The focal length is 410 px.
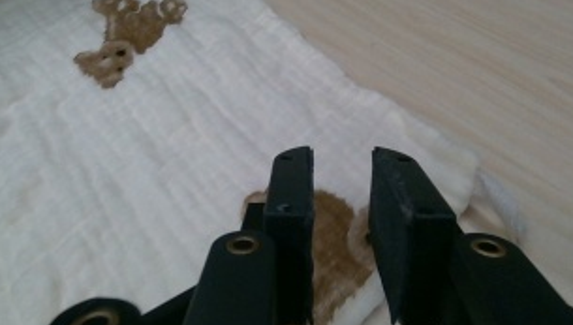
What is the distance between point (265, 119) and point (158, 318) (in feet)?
0.454

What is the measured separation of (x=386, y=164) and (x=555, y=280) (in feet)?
0.325

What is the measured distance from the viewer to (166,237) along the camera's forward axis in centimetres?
16.6

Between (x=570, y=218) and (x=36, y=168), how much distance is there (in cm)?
22.8

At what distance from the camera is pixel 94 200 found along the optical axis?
0.178 m

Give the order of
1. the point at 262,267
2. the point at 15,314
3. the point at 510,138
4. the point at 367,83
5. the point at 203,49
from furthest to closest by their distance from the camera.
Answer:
1. the point at 203,49
2. the point at 367,83
3. the point at 510,138
4. the point at 15,314
5. the point at 262,267

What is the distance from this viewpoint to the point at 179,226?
168 millimetres

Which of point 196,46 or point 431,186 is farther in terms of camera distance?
point 196,46

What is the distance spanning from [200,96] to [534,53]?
6.75 inches

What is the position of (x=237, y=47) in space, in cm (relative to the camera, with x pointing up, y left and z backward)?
(6.3, 2.6, -22.2)

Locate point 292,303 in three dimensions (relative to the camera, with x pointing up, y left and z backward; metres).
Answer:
(-0.026, -0.001, -0.078)

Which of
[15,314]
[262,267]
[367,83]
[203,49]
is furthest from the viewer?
[203,49]

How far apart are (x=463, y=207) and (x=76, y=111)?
0.611ft

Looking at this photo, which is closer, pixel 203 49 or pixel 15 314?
pixel 15 314

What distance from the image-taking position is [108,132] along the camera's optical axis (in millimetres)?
197

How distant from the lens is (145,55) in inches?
8.85

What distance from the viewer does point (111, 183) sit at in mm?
182

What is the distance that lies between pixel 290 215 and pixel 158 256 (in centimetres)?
10.5

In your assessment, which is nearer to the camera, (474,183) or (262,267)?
(262,267)

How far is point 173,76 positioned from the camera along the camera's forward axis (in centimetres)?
21.4

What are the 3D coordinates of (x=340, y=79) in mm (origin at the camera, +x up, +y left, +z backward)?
(42, -28, -203)

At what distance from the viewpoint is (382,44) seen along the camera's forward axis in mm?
215

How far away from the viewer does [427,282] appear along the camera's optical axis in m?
0.073
